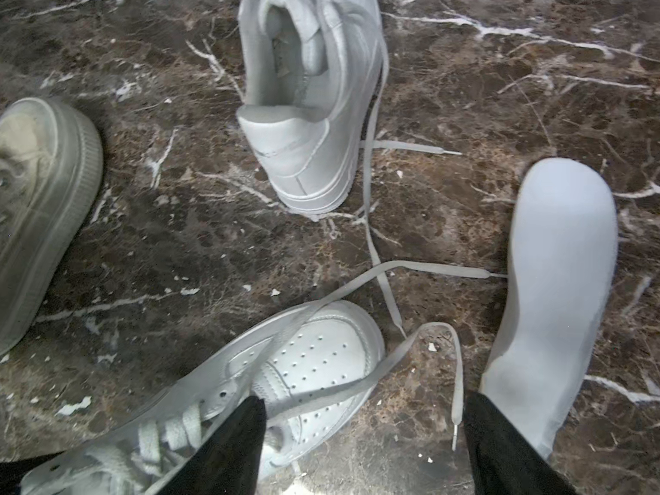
What's the approach-axis offset to the insole seen at column 554, row 291 from the fingertips? Answer in a sentence.
In the pointing direction, the distance still to close between the jaws and the insole seen at column 554, row 291 is 0.124 m.
Relative to the gripper, how far over to the left or right is the insole seen at column 554, row 291? Answer in a sentence.
The left/right displacement of the insole seen at column 554, row 291 relative to the tool tip is 0.149 m right.
